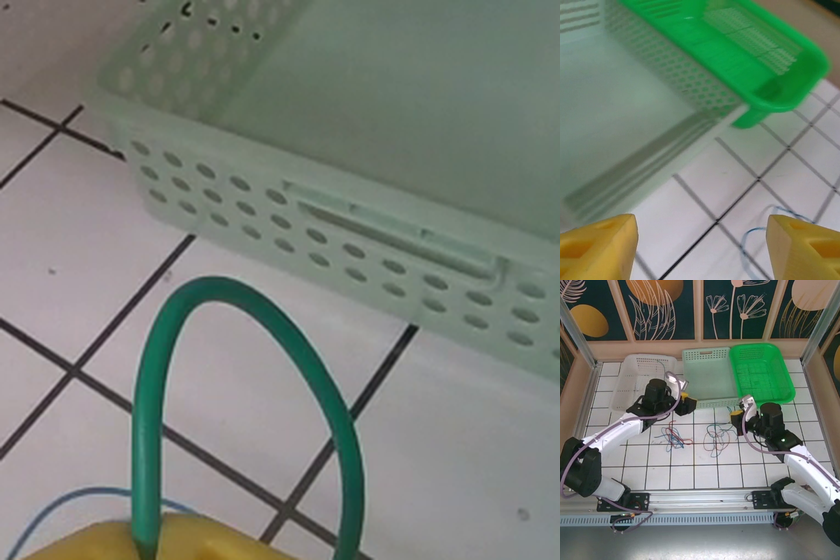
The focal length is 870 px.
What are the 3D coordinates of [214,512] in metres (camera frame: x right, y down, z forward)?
(-0.023, 0.079, 0.299)

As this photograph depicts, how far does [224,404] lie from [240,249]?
6.7cm

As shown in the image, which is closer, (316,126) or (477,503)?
(477,503)

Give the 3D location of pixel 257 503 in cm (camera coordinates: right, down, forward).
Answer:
(-0.8, 7.6, 30.1)

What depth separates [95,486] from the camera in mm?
307

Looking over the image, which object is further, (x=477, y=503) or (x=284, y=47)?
(x=284, y=47)

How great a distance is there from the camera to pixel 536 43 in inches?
16.46

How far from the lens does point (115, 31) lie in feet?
1.498

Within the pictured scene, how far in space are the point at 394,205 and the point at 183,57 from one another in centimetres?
13.9

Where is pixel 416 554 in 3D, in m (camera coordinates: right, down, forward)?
(0.042, 0.087, 0.288)

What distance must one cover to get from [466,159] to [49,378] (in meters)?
0.196

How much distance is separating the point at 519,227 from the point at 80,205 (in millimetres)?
185

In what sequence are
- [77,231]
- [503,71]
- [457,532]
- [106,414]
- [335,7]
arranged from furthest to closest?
[335,7] > [503,71] > [77,231] > [106,414] > [457,532]

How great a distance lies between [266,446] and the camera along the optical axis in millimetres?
312

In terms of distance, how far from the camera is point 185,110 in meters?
0.376

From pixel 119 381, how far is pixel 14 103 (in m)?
0.179

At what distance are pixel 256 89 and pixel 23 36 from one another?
115 mm

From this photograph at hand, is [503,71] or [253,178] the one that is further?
[503,71]

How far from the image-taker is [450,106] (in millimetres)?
400

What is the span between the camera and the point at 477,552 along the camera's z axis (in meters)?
0.288

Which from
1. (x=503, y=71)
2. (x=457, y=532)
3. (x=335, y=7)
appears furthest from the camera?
(x=335, y=7)

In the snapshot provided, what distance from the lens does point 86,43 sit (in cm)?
45.3

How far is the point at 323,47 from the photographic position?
1.411ft
